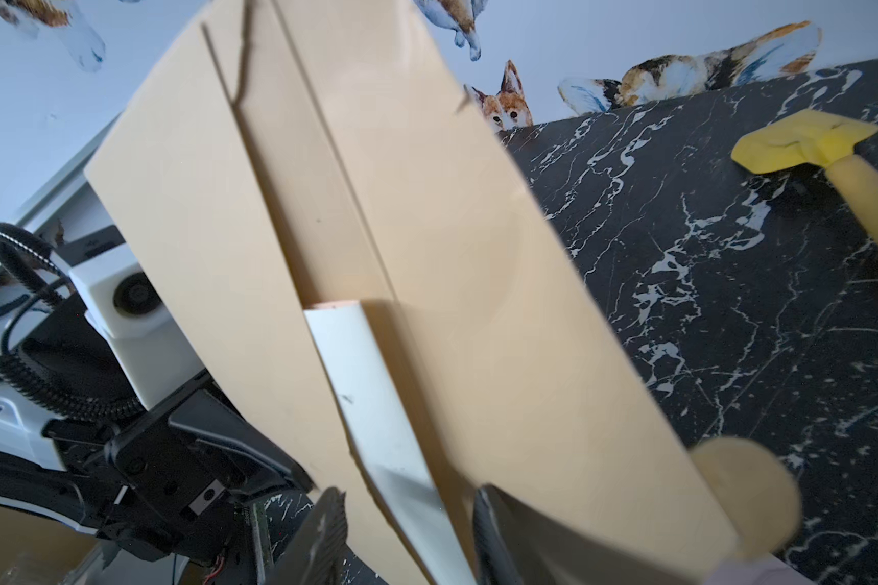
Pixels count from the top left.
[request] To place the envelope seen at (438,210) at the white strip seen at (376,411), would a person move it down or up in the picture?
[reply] down
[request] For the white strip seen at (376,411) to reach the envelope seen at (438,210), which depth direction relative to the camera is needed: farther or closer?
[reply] closer
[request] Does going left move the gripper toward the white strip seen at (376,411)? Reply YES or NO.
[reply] YES
